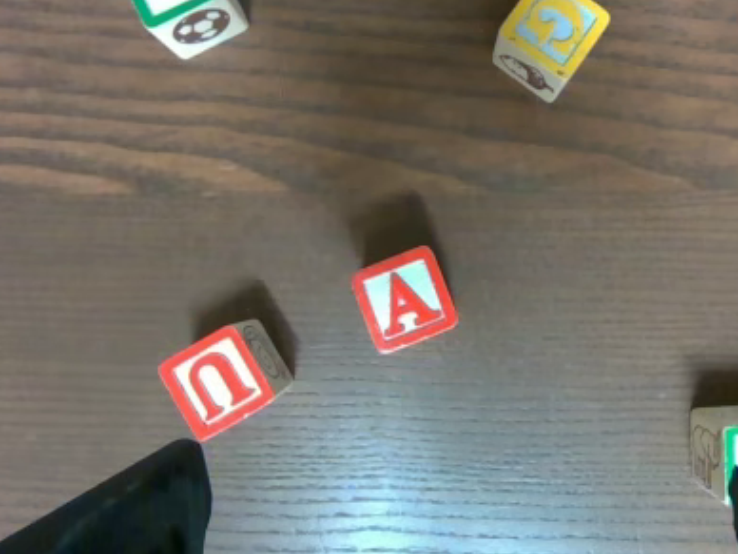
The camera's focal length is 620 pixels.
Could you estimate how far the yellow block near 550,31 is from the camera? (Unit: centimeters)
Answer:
20.9 centimeters
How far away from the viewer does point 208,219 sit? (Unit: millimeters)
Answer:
256 millimeters
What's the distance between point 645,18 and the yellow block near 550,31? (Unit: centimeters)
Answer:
5.8 centimeters
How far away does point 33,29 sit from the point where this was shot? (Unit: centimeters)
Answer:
26.5 centimeters
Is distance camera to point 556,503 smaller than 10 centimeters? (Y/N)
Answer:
N
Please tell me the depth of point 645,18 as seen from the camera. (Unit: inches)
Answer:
9.2 inches
